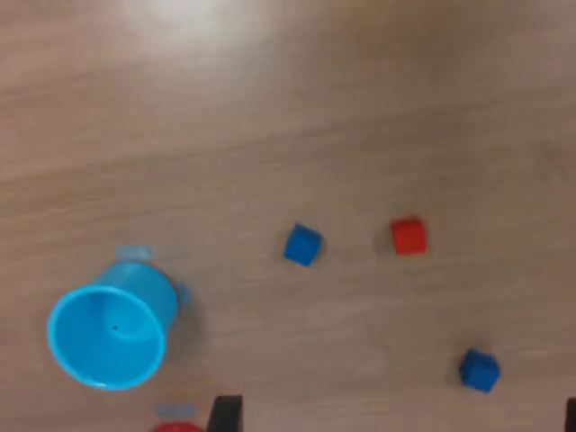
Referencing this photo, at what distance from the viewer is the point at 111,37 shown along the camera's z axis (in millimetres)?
459

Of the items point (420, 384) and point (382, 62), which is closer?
point (382, 62)

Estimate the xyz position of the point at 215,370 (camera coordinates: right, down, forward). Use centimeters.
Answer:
(-7.1, 15.2, 55.1)

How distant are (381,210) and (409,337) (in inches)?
5.11

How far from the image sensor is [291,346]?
53.7 cm

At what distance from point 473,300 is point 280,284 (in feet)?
0.584

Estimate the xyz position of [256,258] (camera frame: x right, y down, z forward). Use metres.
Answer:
(-0.029, 0.038, 0.511)

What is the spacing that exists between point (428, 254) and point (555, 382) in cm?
18.0

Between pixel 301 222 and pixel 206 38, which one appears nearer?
pixel 206 38

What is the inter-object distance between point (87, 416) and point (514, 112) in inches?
19.92

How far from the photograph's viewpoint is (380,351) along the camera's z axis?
0.531 metres

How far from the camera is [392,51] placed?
1.462 ft

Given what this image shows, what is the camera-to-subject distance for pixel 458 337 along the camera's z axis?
0.520m

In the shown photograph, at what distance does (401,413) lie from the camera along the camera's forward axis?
1.806ft

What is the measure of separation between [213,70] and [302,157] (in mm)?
104

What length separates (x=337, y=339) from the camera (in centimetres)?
53.0

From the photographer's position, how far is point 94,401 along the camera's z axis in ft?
1.881

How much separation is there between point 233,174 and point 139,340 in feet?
0.629

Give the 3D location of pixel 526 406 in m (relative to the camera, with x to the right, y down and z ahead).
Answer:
(0.232, 0.183, 0.538)

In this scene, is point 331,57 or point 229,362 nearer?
point 331,57

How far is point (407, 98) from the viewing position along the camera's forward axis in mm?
456

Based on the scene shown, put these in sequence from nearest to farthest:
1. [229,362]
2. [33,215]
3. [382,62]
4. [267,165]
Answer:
[382,62], [267,165], [33,215], [229,362]

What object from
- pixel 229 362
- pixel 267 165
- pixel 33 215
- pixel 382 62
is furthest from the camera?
pixel 229 362
